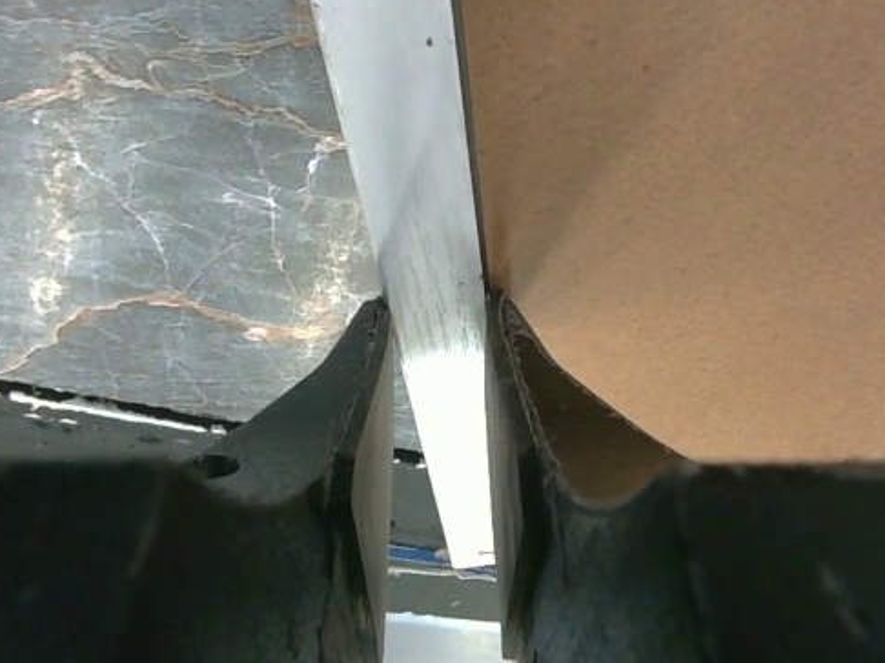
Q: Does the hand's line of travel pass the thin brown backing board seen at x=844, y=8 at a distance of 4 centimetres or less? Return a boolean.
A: False
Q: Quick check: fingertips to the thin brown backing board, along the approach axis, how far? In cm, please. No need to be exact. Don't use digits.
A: Three centimetres
